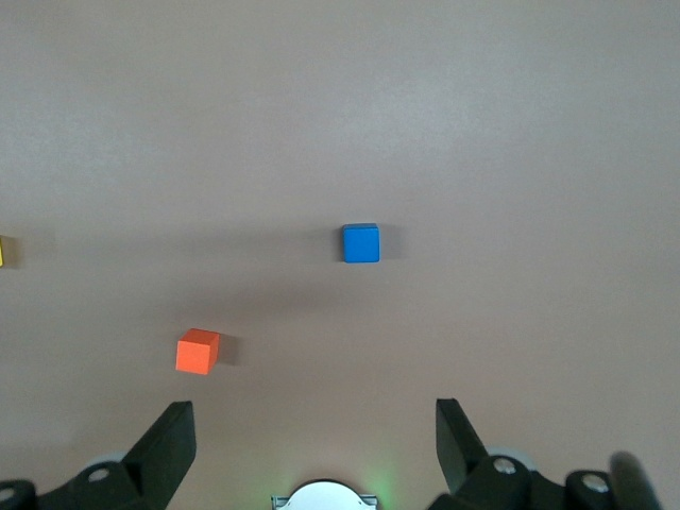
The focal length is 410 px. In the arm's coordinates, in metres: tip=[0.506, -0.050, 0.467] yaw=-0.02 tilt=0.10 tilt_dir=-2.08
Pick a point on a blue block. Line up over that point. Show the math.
Blue block: pixel (359, 236)
Where the gripper would land: (346, 237)
Offset right in the image ≈ 0.019 m
Offset up in the image ≈ 0.001 m
Image right, in the arm's axes = (cos(yaw), sin(yaw)) = (cos(-0.02), sin(-0.02)) = (1.000, -0.020)
Image up, in the arm's axes = (-sin(yaw), cos(yaw)) = (0.020, 1.000)
Move = offset right · image right + offset up · image up = 0.019 · (1.000, -0.020) + 0.001 · (0.020, 1.000) = (0.019, 0.001) m
Target = tip + move = (0.506, -0.050) + (0.019, 0.001) = (0.525, -0.049) m
Distance to move = √(0.019² + 0.001²) = 0.019 m
Already lined up (within 0.02 m)? 0.019 < 0.02, so yes
